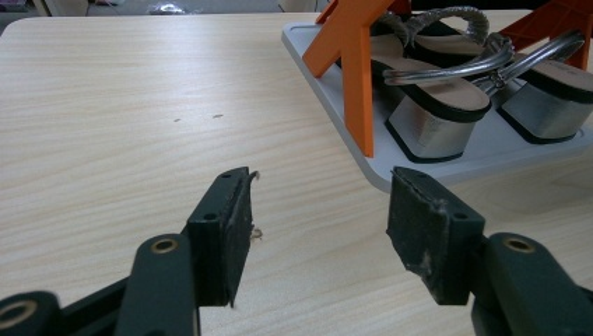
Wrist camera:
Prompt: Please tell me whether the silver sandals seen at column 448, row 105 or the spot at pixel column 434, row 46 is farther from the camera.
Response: The spot at pixel column 434, row 46 is further.

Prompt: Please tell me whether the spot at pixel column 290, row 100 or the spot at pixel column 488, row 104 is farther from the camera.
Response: The spot at pixel column 290, row 100 is further.

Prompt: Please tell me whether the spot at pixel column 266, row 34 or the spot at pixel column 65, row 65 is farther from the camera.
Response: The spot at pixel column 266, row 34 is further.

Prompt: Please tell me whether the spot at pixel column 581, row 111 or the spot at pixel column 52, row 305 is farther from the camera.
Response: The spot at pixel column 581, row 111 is further.

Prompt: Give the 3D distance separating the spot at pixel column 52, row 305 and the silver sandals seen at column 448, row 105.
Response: They're about 0.217 meters apart.

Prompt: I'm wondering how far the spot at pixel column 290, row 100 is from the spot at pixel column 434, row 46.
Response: Looks like 0.181 meters.

